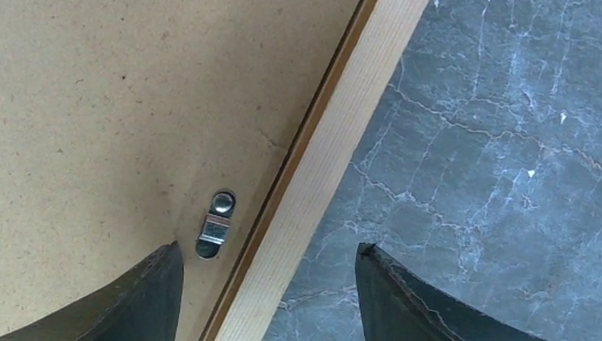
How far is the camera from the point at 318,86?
6.11 inches

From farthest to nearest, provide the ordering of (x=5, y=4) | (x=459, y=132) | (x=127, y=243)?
(x=459, y=132) > (x=127, y=243) > (x=5, y=4)

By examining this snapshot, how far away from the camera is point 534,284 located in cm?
21.7

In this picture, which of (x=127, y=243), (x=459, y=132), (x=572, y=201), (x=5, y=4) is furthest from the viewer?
(x=572, y=201)

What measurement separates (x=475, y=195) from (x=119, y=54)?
0.452ft

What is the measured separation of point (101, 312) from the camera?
0.289 ft

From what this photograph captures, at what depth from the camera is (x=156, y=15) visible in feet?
0.45

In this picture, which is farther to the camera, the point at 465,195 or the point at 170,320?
the point at 465,195

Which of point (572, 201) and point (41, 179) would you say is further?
point (572, 201)

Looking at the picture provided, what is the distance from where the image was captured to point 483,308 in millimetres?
211

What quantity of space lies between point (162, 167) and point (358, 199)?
71 millimetres

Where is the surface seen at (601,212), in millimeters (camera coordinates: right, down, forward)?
(128, 18, 218)

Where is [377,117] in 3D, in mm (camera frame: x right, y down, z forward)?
(26, -18, 176)

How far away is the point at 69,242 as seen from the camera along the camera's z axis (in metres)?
0.14

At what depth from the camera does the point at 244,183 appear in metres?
0.16

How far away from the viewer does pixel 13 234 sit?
0.14m

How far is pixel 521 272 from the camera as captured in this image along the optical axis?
0.21 metres

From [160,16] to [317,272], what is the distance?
0.333 feet

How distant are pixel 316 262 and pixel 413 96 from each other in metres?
0.07

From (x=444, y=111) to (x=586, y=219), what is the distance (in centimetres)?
8.8

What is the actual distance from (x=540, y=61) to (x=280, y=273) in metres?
0.12

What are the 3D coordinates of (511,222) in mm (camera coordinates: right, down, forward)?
(84, 21, 205)

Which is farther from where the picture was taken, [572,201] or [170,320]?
[572,201]
